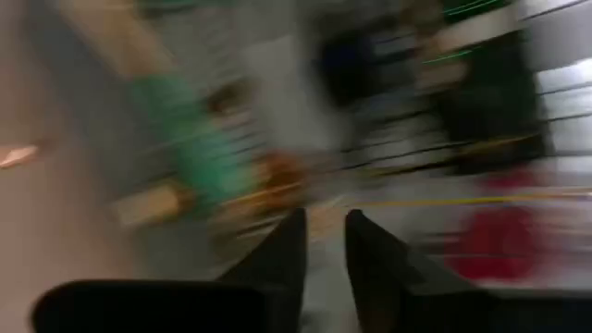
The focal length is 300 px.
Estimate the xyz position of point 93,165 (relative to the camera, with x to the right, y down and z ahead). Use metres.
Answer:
(-0.202, -0.003, 0.292)

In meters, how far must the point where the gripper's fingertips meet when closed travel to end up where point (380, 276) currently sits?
0.04

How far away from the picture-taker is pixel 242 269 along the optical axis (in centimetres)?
6.2

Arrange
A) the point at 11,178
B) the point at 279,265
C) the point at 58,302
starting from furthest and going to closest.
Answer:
the point at 11,178 → the point at 279,265 → the point at 58,302

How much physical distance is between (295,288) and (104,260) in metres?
0.29

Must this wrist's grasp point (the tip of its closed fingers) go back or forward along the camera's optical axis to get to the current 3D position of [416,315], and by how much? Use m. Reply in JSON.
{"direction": "back", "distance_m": 0.053}

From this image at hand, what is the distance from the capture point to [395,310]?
2.57 inches

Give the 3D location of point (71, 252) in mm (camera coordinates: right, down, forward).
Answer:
(-204, 76, 265)

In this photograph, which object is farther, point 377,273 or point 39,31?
point 39,31

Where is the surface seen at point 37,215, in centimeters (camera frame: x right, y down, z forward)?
(-22.3, 4.1, 25.2)

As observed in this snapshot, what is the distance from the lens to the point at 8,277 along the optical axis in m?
0.23

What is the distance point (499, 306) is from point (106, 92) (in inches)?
14.81

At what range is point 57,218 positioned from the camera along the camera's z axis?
0.860ft

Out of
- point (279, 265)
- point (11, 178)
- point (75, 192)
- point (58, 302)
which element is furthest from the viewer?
point (75, 192)

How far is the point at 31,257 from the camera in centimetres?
24.4

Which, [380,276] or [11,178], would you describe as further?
[11,178]

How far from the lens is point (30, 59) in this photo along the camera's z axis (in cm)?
27.1

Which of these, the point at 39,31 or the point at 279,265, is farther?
the point at 39,31

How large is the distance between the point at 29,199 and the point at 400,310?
0.31 metres

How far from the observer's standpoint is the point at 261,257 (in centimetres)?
6.6

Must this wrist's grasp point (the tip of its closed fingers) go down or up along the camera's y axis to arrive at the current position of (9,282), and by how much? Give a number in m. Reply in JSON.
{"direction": "down", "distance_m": 0.071}

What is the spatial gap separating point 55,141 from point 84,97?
2.17 inches

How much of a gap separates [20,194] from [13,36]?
143 millimetres

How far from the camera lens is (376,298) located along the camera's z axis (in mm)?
76

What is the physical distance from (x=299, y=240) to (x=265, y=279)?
0.82 inches

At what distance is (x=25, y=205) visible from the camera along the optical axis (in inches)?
9.71

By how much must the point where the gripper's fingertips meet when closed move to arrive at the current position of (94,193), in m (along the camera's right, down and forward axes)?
(-0.209, 0.007, 0.179)
